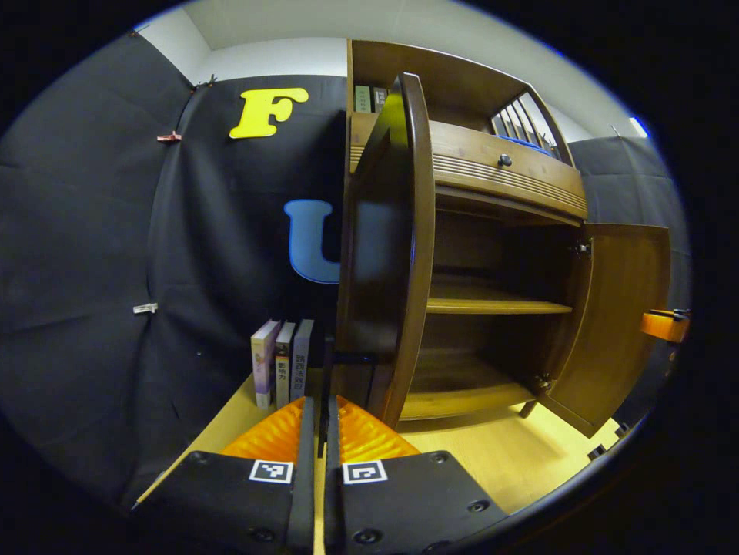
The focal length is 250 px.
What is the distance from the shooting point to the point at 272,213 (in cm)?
78.8

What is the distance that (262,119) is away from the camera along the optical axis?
710 millimetres

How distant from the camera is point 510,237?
0.803 metres

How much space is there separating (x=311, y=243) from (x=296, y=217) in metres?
0.118

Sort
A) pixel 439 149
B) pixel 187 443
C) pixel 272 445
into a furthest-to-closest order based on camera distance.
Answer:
pixel 187 443 > pixel 439 149 > pixel 272 445

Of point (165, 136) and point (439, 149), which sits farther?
point (165, 136)

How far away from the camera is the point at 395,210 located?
134 mm

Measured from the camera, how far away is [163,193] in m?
0.619

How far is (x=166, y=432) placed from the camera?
0.576 metres

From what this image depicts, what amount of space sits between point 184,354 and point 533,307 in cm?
117.1

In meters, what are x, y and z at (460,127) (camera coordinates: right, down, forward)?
(0.197, -0.327, 0.377)

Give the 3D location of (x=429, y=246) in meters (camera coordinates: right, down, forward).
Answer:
(0.028, -0.016, 0.109)

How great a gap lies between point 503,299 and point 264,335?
0.595m

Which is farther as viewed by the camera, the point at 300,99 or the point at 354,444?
the point at 300,99

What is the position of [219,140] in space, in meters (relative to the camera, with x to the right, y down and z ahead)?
(-0.547, -0.617, 0.683)

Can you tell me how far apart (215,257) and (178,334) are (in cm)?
38.9

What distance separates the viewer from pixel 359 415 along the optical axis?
10.7cm

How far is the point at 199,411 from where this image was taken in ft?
2.565

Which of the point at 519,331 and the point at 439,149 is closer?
the point at 439,149

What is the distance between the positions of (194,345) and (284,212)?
696mm

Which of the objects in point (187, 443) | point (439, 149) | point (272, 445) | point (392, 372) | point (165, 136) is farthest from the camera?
point (187, 443)

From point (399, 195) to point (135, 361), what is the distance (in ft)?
3.219

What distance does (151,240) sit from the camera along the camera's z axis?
61.0cm
